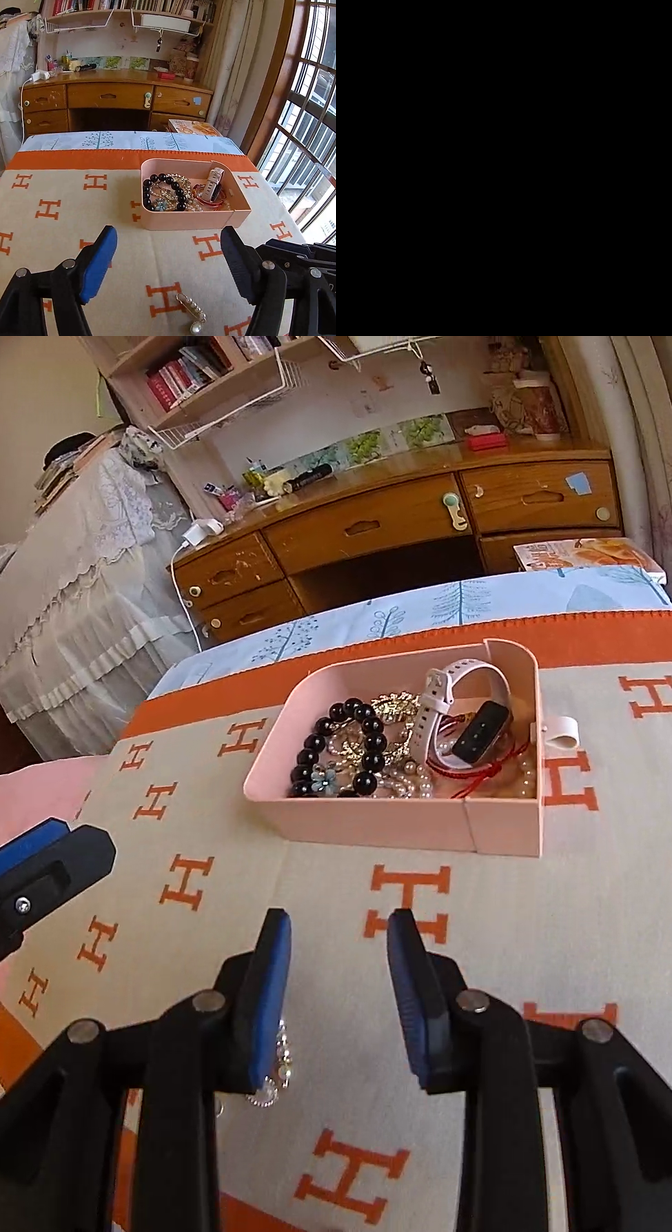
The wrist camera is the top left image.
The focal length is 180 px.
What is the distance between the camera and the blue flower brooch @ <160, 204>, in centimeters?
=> Approx. 29.1 centimeters.
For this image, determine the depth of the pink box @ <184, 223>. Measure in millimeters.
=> Approx. 258 millimeters.
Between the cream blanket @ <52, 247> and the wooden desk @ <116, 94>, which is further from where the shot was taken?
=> The wooden desk.
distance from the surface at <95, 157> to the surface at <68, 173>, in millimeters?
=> Approx. 79 millimeters.
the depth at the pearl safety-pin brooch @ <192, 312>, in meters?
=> Approx. 0.165 meters.
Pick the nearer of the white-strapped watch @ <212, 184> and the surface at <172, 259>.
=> The surface at <172, 259>.
